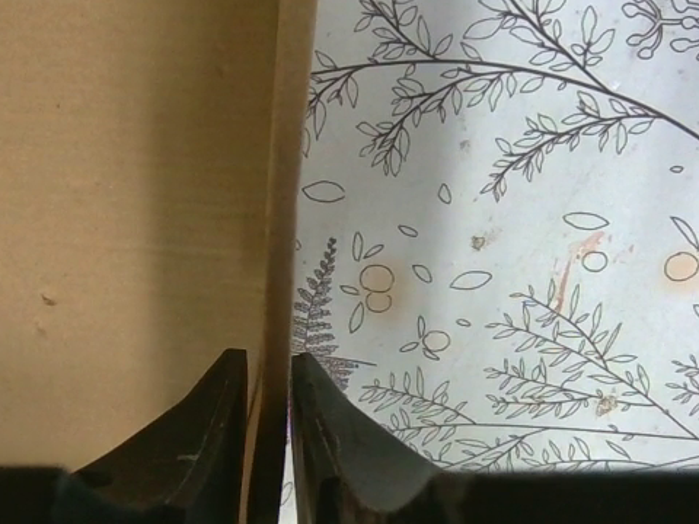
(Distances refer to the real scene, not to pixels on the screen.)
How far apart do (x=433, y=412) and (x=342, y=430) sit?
0.300 ft

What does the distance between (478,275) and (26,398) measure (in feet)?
0.427

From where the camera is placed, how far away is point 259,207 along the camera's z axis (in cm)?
15.6

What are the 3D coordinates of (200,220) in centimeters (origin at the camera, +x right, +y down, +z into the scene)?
(-3.8, -1.1, 15.7)

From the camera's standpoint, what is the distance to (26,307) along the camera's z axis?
0.162 meters

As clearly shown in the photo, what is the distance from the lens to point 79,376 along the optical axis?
0.168 meters

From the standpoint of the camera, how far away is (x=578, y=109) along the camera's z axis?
161mm

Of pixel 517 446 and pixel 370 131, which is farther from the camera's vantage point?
pixel 517 446

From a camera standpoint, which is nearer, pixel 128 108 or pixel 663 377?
pixel 128 108

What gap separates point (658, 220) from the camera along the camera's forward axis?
170mm

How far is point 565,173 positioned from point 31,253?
139 mm

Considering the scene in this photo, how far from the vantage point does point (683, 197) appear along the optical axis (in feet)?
0.555

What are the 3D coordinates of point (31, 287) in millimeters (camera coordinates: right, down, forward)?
(-86, 7, 160)

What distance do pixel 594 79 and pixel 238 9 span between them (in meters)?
0.086

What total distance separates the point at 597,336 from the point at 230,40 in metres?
0.122

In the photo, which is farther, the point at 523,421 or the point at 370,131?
the point at 523,421

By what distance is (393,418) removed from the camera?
18.0cm

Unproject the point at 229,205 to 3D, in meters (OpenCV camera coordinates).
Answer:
(-0.030, -0.014, 0.156)

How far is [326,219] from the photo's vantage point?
163 millimetres

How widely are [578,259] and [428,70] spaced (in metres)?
0.062

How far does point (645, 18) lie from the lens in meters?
0.157
